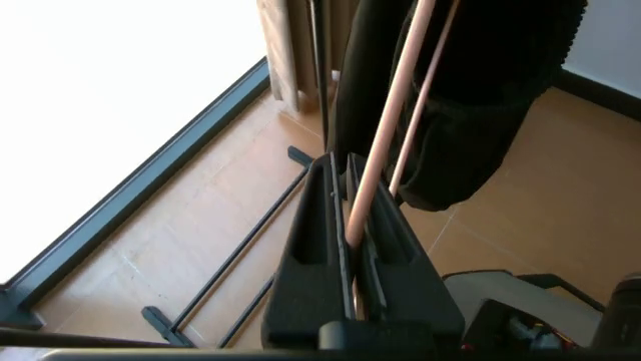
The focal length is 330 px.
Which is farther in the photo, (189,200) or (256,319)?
(189,200)

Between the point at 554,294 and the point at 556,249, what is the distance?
1.008ft

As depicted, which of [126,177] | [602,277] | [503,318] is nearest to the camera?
[503,318]

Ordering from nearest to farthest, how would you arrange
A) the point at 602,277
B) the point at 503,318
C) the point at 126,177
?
the point at 503,318, the point at 602,277, the point at 126,177

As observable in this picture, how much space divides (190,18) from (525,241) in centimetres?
140.6

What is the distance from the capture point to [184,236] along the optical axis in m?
1.187

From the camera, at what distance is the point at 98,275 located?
1139 mm

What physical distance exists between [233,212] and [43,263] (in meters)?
0.680

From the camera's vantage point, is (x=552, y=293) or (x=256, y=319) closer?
(x=552, y=293)

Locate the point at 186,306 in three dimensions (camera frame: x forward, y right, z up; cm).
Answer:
(105.7, -43.0, -41.1)

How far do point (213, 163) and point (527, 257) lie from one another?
1.190 m

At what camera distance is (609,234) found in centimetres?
106.6

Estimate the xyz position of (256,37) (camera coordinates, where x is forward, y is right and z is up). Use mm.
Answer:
(1465, -277, 649)

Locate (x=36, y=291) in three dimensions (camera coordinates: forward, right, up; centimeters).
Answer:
(108.9, -95.4, -37.4)

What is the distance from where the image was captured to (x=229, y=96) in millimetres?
1451

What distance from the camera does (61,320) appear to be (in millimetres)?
1072

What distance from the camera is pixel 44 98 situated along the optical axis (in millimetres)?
991

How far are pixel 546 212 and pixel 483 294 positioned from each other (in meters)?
0.508

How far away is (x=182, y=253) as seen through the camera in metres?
1.155

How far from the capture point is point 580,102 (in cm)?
132.6

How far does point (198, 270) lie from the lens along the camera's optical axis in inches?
44.05

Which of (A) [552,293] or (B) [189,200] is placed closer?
(A) [552,293]

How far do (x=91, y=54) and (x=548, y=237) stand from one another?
1.595m
